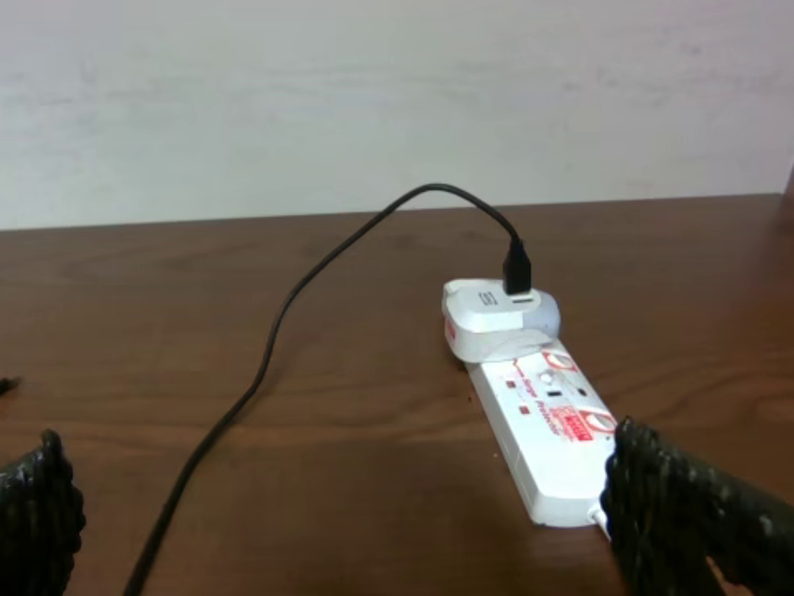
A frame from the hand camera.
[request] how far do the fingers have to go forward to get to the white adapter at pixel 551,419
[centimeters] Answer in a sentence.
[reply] Along the gripper's pointing direction, the white adapter at pixel 551,419 lies ahead of the fingertips by 17.0 cm.
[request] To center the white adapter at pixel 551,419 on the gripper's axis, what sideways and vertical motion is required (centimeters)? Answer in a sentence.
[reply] The alignment correction needed for the white adapter at pixel 551,419 in the tool frame is 12.1 cm right and 11.4 cm down.
